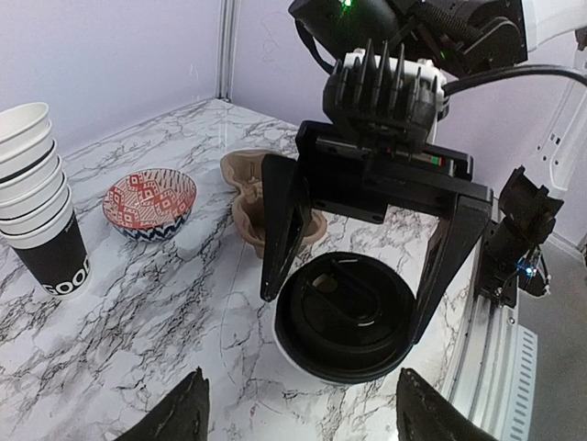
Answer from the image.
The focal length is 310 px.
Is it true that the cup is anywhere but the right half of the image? yes
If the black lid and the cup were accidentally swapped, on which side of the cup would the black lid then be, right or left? left
